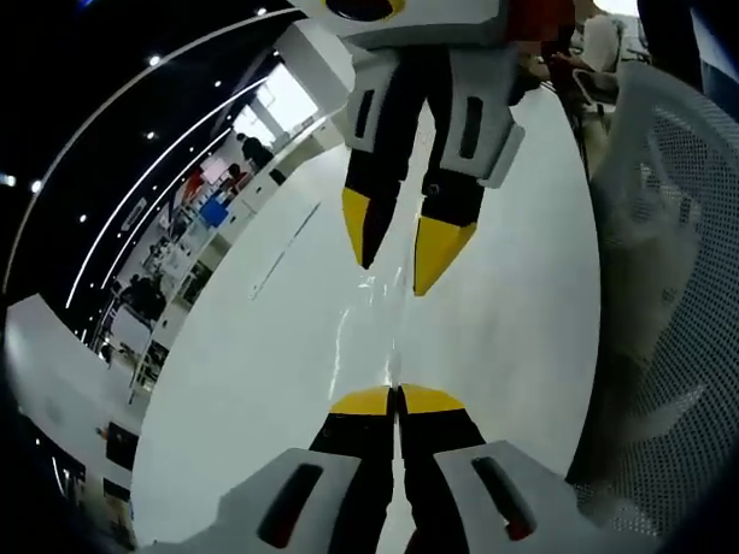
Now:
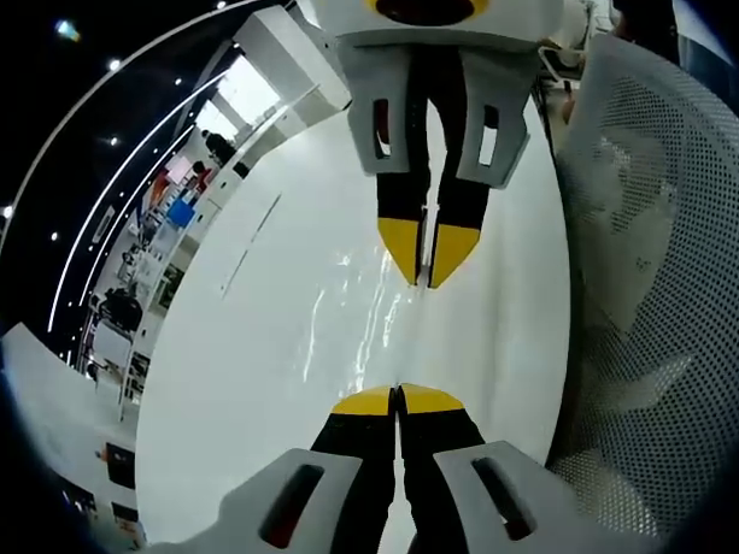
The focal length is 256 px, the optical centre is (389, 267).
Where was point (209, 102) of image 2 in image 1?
[247, 107]
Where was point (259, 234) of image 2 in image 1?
[294, 241]
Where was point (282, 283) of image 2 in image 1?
[315, 291]
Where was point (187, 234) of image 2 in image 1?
[219, 233]
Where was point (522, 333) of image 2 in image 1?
[551, 356]
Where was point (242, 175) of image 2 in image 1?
[279, 181]
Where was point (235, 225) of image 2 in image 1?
[270, 230]
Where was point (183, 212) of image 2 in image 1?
[216, 212]
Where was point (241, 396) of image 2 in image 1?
[261, 397]
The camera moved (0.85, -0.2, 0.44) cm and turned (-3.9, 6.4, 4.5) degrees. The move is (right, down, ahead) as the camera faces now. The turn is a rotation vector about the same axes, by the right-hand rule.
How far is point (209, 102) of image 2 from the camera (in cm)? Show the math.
Same point in image 1: (247, 107)
Lens distortion: too large to triangulate
Depth ≈ 354.4 cm
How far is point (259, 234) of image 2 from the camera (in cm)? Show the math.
Same point in image 1: (294, 241)
Lens distortion: too large to triangulate
Depth ≈ 51.3 cm
